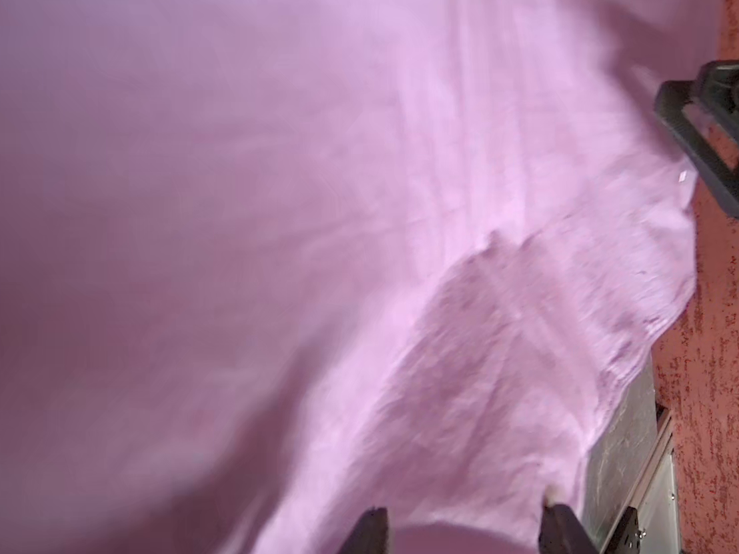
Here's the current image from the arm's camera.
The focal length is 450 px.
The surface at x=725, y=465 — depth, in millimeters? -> 623 mm
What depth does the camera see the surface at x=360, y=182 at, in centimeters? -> 11.3 cm
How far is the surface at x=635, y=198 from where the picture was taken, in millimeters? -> 246 mm
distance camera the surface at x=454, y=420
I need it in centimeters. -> 14.4 cm
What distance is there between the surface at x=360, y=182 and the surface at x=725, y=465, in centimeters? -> 83.1 cm
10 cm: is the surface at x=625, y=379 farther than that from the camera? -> yes
